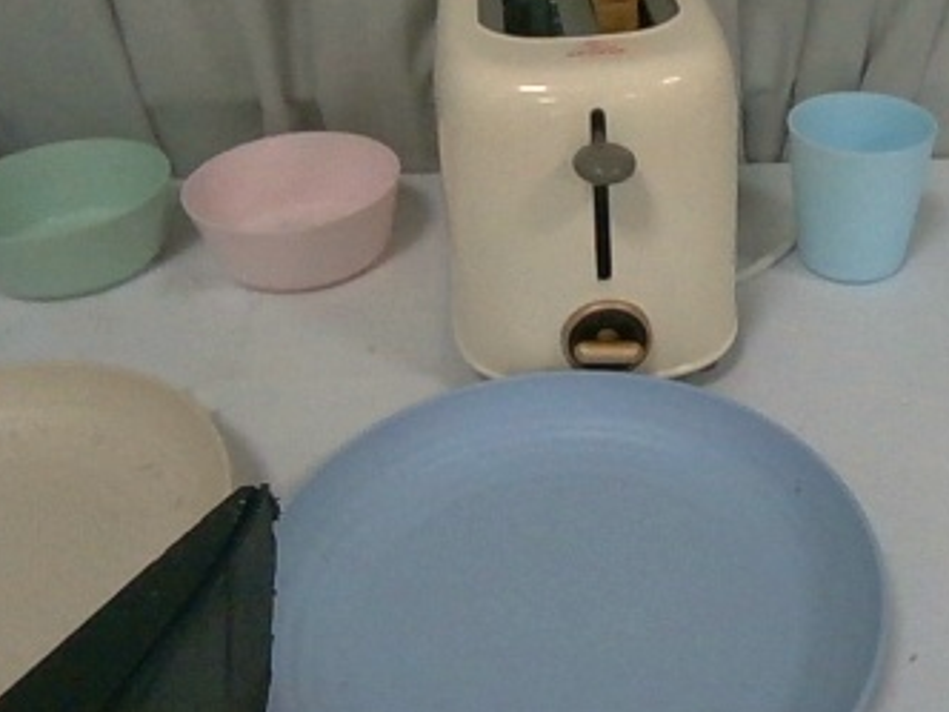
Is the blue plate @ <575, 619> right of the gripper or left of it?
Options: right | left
left

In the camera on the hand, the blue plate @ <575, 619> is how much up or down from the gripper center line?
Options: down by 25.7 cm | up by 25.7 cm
down by 25.7 cm

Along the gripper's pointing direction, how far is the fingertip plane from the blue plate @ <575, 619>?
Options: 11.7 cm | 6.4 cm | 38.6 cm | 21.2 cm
21.2 cm

